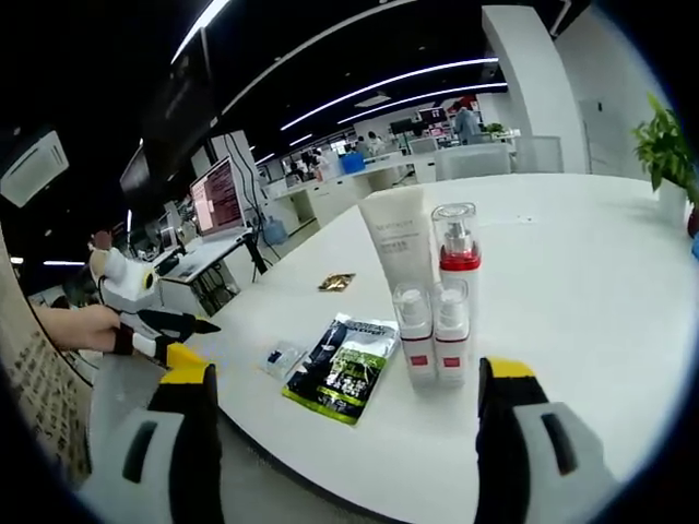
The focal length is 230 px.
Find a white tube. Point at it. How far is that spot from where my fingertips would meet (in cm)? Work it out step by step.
Where the fingertips would meet: pixel (366, 355), depth ≈ 12.8 cm
White tube: pixel (394, 213), depth ≈ 19.1 cm
Forward = object depth − fingertip depth = 19.1 − 12.8 = 6.3 cm
Right of the fingertips ≈ 2.9 cm
Down from the fingertips ≈ -9.6 cm
Straight-line distance = √(forward² + right² + down²) = √(6.3² + 2.9² + (-9.6)²) = 11.8 cm
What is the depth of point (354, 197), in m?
2.666
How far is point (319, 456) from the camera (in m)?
0.165
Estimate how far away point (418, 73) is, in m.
3.164
